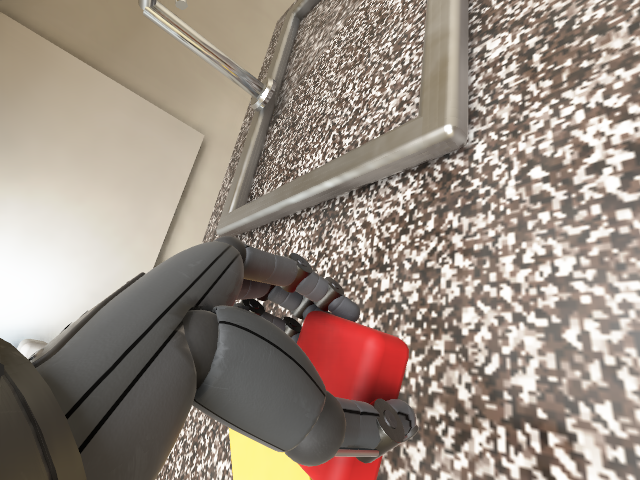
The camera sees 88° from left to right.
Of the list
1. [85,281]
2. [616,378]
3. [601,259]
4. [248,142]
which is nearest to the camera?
[616,378]

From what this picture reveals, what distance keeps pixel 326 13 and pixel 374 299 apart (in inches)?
25.19

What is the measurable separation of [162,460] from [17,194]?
830mm

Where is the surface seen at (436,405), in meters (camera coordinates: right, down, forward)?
(0.076, 0.108, 0.218)

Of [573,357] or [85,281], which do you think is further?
[85,281]

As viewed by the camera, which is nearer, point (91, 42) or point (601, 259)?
point (601, 259)

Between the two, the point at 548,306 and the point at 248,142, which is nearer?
the point at 548,306

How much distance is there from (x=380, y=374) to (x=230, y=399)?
0.219 ft

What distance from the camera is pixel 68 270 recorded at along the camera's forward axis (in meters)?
0.686

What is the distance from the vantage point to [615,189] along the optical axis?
19.1 cm

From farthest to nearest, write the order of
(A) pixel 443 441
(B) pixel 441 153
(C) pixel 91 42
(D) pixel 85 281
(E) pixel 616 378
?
(C) pixel 91 42 → (D) pixel 85 281 → (B) pixel 441 153 → (A) pixel 443 441 → (E) pixel 616 378

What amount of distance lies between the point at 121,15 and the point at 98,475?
1.142 metres

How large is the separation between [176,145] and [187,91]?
0.624ft

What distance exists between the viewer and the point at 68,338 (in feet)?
0.209

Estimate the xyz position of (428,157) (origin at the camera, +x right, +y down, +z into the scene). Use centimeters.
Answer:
(9.7, -7.4, 29.7)

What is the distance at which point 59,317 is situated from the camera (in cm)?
66.3

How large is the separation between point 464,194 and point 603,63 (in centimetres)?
11.9

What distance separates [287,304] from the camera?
0.168m

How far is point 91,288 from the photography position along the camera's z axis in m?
0.707

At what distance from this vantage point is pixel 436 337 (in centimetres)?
23.6

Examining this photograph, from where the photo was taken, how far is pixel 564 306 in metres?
0.187

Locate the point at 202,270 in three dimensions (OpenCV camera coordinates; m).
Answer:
(-0.032, 0.008, 0.092)

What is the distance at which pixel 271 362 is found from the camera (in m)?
0.078
